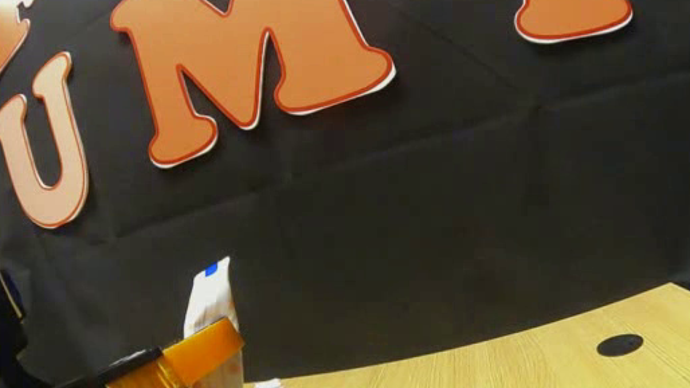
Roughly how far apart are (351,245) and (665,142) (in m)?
0.441

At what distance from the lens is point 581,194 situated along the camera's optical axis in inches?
18.56

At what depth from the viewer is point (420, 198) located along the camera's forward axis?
528 mm

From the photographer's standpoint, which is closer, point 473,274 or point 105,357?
point 473,274

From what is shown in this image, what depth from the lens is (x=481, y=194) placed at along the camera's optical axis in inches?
19.98

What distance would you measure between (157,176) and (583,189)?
603 millimetres

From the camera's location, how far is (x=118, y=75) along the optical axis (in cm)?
61.1

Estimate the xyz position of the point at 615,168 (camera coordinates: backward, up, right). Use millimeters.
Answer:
(-452, 40, 330)

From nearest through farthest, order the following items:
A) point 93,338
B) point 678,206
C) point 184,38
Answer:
point 678,206 < point 184,38 < point 93,338

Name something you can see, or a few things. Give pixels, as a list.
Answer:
- toothpaste tube (211, 312)

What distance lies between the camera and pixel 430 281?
0.548m

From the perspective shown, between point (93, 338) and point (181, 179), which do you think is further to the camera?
point (93, 338)

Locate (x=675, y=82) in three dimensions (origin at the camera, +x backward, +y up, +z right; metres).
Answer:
(-0.402, 0.166, 0.406)

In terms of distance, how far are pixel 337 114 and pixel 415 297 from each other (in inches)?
11.45

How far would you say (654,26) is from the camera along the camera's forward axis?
1.292ft

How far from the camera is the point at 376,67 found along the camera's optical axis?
0.505m

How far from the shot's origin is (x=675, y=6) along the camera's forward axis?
1.232 feet

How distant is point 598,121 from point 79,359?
1.108m
